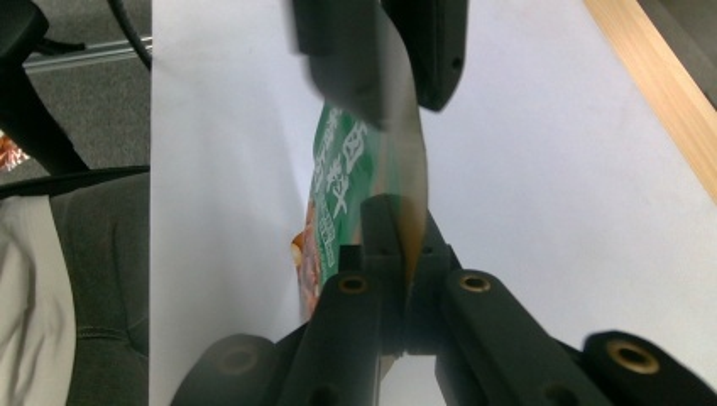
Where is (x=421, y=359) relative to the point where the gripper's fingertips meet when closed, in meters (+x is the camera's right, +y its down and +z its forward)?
(0.039, 0.110, 0.161)

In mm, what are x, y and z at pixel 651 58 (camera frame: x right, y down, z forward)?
(352, -173, 436)

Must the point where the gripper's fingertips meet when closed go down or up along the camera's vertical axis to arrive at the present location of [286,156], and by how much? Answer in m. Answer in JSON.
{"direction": "up", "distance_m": 0.049}

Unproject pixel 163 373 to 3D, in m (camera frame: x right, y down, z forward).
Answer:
(-0.141, 0.123, 0.263)

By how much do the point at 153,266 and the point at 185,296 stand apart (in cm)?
3.9

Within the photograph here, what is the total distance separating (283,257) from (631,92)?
15.74 inches

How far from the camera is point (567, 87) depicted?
0.39m

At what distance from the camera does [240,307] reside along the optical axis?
284mm

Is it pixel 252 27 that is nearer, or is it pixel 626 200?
pixel 626 200

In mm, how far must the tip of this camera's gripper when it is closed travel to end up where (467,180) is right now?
245

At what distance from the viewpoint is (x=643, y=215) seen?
0.33 metres

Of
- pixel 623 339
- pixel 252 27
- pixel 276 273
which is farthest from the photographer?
pixel 252 27

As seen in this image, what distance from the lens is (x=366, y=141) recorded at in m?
0.11

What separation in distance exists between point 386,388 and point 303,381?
243mm

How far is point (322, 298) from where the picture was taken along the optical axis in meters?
0.07

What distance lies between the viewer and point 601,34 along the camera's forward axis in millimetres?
424

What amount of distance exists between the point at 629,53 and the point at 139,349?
0.65 metres

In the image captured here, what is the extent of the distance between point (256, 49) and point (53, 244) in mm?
312

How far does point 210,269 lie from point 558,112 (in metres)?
0.36

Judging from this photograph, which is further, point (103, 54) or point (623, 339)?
point (103, 54)

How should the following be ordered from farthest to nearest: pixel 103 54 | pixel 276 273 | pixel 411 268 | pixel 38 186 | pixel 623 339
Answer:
pixel 103 54
pixel 38 186
pixel 276 273
pixel 411 268
pixel 623 339

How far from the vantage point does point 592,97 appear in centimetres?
38.5

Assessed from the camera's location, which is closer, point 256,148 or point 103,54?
point 256,148

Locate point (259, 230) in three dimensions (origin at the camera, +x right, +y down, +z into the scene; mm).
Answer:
(-83, 24, 311)

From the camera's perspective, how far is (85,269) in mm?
406

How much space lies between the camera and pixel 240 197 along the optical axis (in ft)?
1.06

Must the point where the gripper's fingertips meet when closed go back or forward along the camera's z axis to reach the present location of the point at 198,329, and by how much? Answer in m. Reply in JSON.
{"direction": "forward", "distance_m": 0.164}
